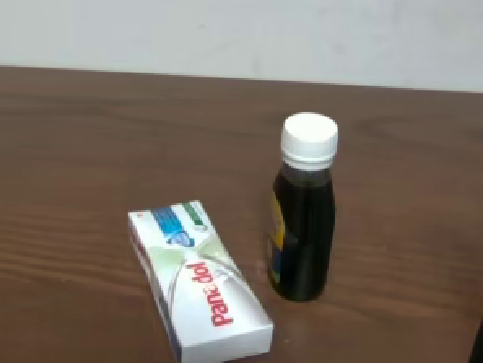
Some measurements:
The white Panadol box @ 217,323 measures 5.0 centimeters across.
